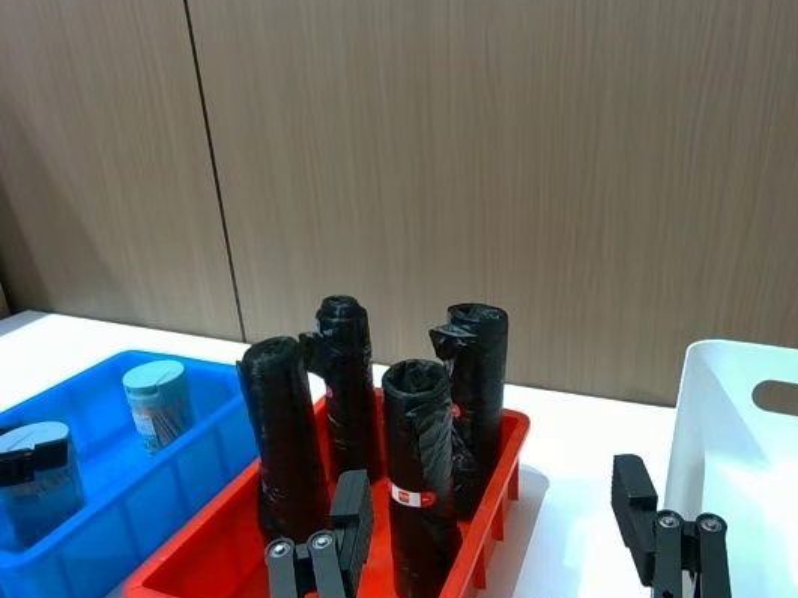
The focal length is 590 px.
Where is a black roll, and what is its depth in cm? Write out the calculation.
Position in the image: (426, 535)
Opposite edges: (390, 485), (452, 480)
Apparent size = sqrt((452 - 390)^2 + (485 - 480)^2) = 62 px
Actual size ≈ 3.7 cm
Distance = focal length * actual size / apparent size = 590 * 3.7 / 62 = 35.2 cm
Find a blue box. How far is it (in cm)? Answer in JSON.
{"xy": [142, 493], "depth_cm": 41.2}
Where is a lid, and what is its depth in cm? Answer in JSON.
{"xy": [148, 377], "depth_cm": 50.8}
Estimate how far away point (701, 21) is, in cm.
48.9
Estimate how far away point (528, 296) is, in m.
0.625
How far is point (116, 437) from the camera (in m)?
0.563
